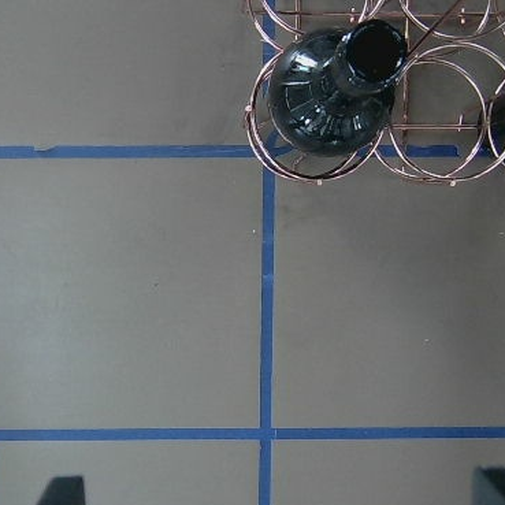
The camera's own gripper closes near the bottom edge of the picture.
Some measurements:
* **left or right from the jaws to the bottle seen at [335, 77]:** right
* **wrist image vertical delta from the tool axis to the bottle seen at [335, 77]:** 126 mm up
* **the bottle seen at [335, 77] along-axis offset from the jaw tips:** 139 mm
